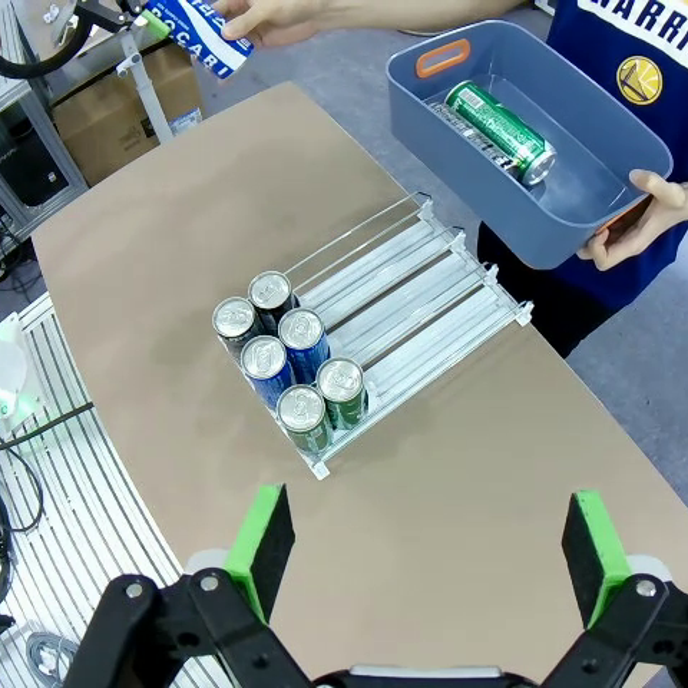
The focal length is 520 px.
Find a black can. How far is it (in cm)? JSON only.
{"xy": [271, 297], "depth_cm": 59.3}
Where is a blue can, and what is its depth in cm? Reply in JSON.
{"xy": [265, 364], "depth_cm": 54.5}
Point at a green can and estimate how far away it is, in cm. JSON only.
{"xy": [498, 122], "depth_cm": 50.4}
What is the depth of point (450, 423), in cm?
68.3
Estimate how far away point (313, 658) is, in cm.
55.7
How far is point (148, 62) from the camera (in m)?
1.625
